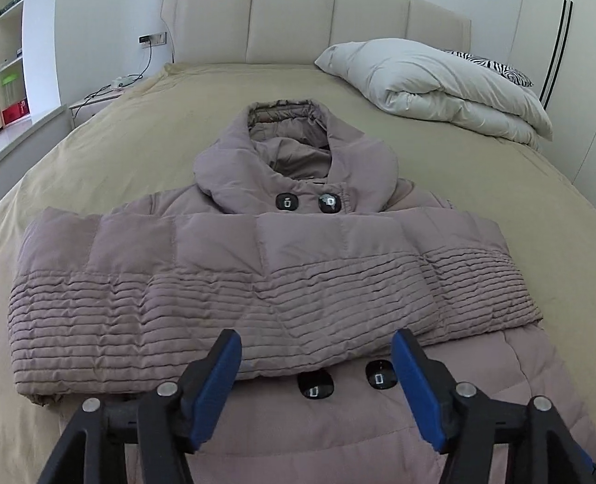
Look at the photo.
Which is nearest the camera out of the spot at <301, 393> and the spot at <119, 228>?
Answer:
the spot at <301, 393>
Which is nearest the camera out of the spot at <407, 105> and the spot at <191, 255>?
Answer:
the spot at <191, 255>
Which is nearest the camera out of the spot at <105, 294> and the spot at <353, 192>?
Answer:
the spot at <105, 294>
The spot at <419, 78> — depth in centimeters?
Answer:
around 69.7 centimeters
